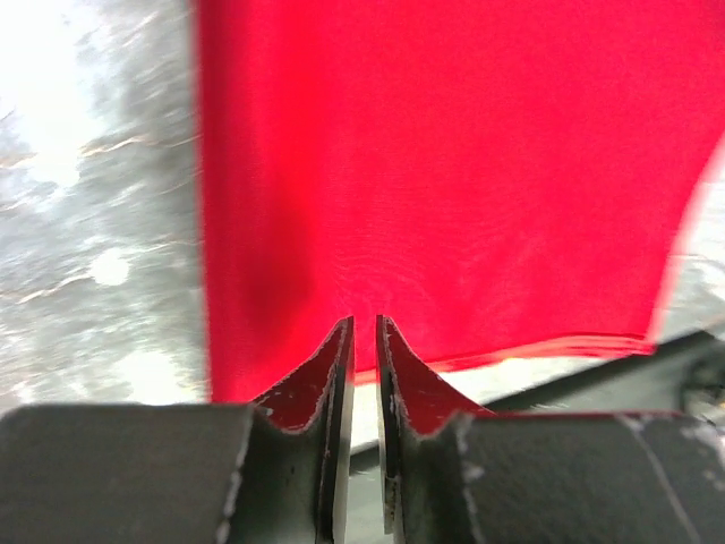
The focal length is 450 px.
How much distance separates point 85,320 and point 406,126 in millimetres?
121

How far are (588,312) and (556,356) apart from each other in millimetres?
32

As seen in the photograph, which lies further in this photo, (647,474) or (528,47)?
(528,47)

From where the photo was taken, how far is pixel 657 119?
191 millimetres

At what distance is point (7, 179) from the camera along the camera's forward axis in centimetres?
11.4

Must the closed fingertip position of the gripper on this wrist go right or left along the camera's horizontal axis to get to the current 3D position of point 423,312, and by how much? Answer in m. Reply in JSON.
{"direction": "right", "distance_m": 0.024}

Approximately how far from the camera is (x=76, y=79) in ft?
0.357

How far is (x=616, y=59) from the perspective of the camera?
0.551 ft

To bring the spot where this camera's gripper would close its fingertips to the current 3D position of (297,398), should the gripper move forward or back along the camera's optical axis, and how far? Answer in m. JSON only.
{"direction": "back", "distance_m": 0.066}

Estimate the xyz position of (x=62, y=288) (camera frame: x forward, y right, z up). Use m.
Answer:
(0.132, -0.092, -0.004)

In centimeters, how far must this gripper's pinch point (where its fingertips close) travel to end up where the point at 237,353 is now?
5.2

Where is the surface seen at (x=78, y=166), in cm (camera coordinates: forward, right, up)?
(11.8, -7.8, 2.9)

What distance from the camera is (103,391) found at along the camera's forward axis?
0.508 ft

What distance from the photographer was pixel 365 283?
6.91 inches

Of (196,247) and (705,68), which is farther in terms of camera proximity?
(705,68)

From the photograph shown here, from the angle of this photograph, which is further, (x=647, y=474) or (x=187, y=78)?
(x=187, y=78)

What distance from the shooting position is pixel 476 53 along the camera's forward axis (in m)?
0.145

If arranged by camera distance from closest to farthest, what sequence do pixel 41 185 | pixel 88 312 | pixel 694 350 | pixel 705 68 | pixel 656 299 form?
pixel 41 185 → pixel 88 312 → pixel 705 68 → pixel 656 299 → pixel 694 350

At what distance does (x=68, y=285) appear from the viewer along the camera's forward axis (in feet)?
0.434

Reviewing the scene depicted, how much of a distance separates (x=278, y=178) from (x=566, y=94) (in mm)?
114

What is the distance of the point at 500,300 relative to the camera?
0.645 ft

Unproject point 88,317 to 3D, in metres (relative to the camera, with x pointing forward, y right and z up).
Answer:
(0.140, -0.089, -0.014)

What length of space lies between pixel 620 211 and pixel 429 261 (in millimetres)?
102

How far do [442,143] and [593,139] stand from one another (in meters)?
0.072

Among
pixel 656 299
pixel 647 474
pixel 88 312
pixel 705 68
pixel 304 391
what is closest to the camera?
pixel 647 474

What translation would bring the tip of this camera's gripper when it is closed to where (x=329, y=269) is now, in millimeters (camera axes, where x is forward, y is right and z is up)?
(16, -13, 20)

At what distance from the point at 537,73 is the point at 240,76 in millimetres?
104
